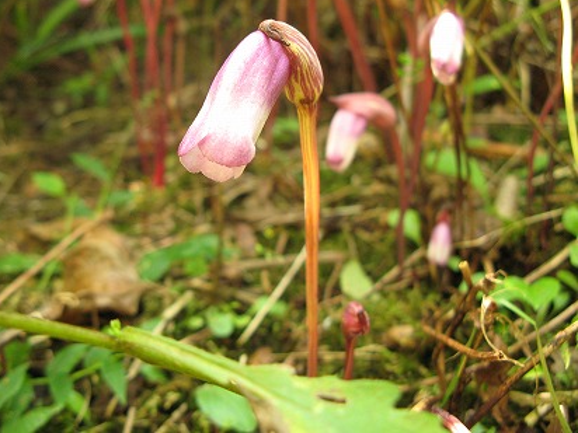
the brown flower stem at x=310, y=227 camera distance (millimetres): 274
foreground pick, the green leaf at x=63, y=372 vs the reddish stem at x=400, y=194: green leaf
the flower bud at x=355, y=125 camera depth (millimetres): 332
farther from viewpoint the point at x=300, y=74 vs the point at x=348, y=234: point at x=348, y=234
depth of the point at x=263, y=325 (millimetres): 347
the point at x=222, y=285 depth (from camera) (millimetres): 367
